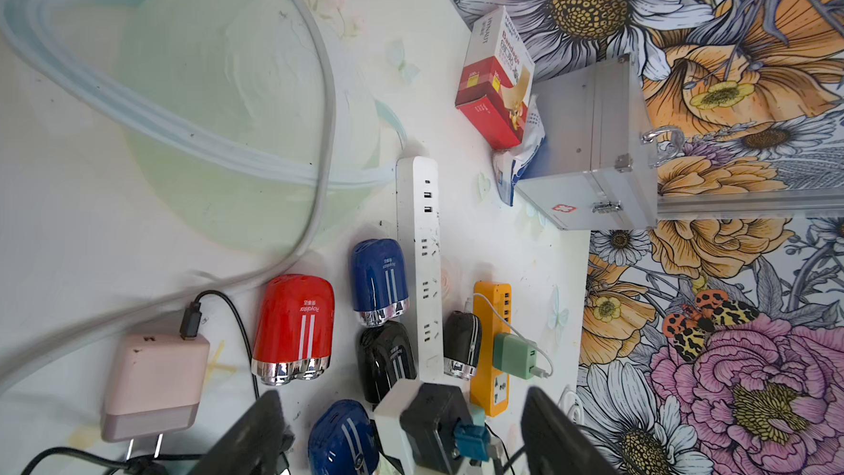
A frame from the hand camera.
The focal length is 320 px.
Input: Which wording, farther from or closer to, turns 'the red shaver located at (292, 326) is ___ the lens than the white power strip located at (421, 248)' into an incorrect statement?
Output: Farther from
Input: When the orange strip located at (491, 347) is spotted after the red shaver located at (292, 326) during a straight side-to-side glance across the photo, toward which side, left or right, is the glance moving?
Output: Right
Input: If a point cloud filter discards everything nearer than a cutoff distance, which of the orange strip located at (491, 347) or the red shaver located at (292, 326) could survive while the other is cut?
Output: The orange strip
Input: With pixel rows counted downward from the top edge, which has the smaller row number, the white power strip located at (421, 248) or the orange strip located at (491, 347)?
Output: The white power strip
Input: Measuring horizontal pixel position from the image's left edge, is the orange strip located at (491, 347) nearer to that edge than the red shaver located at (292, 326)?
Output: No
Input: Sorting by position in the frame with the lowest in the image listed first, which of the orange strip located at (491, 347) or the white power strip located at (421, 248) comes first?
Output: The orange strip
